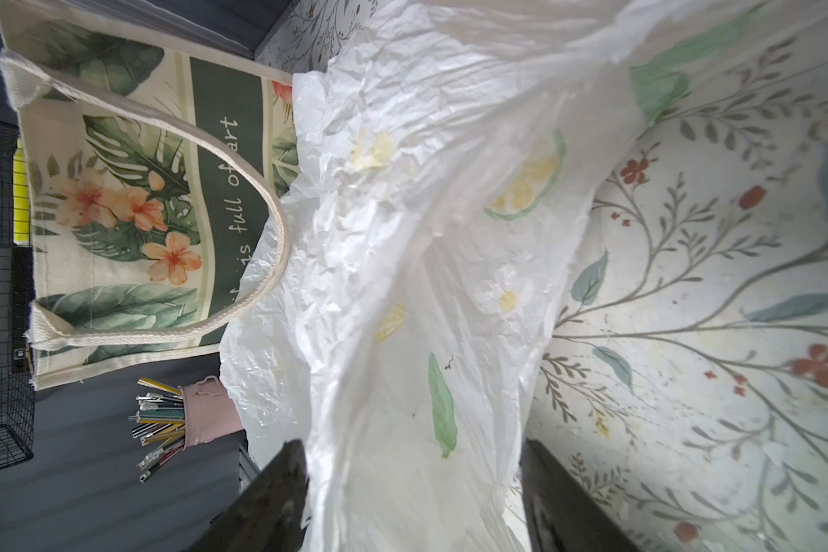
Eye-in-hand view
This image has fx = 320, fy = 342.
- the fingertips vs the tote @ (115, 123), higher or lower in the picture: lower
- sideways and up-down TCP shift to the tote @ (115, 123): left 22.7 centimeters; up 7.7 centimeters
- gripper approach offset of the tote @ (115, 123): 20.8 centimeters
